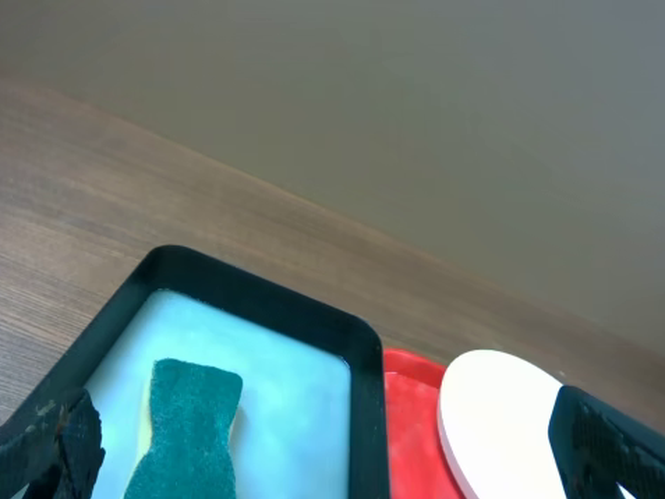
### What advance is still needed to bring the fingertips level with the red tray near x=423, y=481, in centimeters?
For the fingertips to be even with the red tray near x=423, y=481, the arm must advance 13.9 centimeters.

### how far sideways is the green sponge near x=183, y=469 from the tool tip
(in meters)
The left-right offset of the green sponge near x=183, y=469 with respect to the end effector is 0.069 meters to the left.

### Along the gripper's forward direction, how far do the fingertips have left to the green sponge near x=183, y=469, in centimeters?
The remaining forward travel before the fingers are even with the green sponge near x=183, y=469 is 8.1 centimeters.

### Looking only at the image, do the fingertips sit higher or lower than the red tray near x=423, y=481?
In the image, the fingertips appear higher than the red tray near x=423, y=481.

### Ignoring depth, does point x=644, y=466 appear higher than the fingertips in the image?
Nope.

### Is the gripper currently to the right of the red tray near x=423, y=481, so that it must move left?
nope

